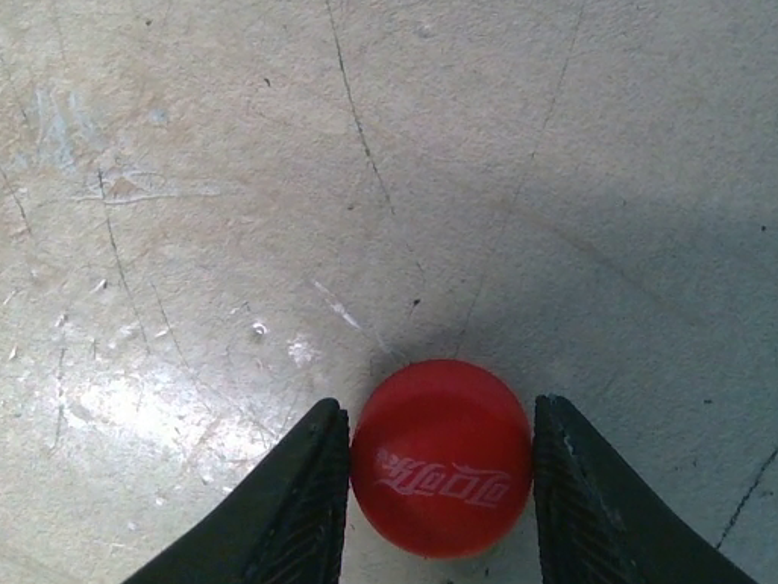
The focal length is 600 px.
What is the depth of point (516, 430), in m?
0.090
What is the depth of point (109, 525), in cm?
10.7
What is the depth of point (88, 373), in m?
0.107
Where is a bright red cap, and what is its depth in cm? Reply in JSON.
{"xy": [442, 442], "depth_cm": 8.6}
